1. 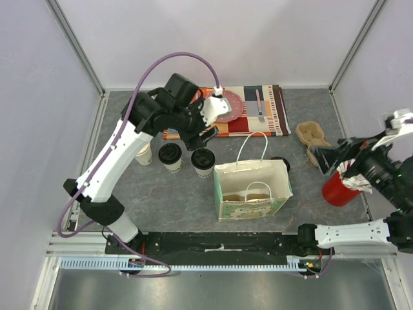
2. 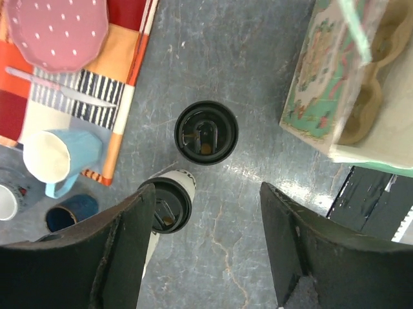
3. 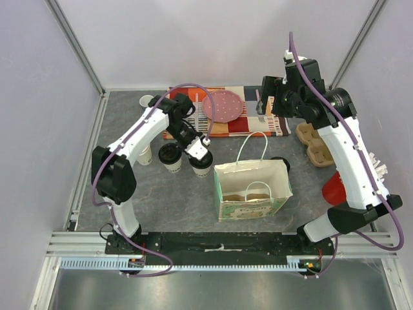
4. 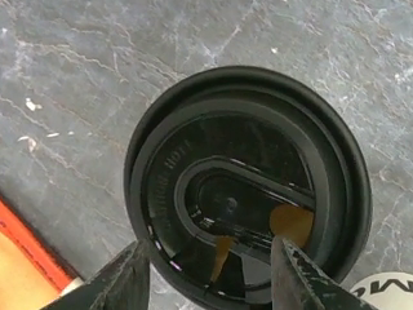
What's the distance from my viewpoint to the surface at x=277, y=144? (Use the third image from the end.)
44.7 cm
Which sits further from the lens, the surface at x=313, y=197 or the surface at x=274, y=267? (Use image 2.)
The surface at x=313, y=197
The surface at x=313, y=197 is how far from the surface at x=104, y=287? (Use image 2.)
43.9 cm
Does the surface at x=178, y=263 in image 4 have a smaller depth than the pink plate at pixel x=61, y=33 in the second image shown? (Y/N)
Y
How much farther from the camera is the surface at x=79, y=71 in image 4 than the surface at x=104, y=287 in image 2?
23.1 cm
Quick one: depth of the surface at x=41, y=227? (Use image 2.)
55.4 cm
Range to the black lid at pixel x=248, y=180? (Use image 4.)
16.0 cm
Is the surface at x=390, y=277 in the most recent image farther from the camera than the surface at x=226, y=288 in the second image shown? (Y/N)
N
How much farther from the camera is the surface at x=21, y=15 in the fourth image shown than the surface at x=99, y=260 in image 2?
23.6 cm
